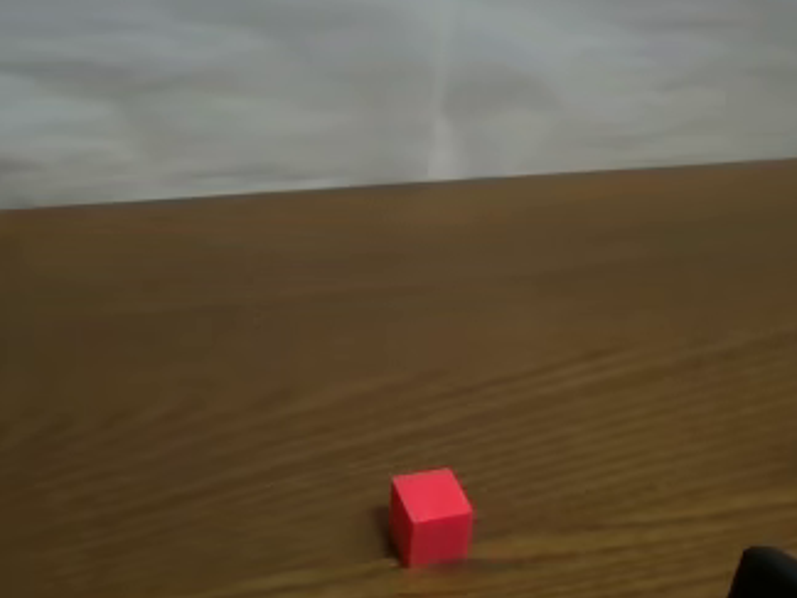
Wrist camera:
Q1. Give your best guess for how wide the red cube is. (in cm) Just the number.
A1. 3.3

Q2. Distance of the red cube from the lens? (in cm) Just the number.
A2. 31.0

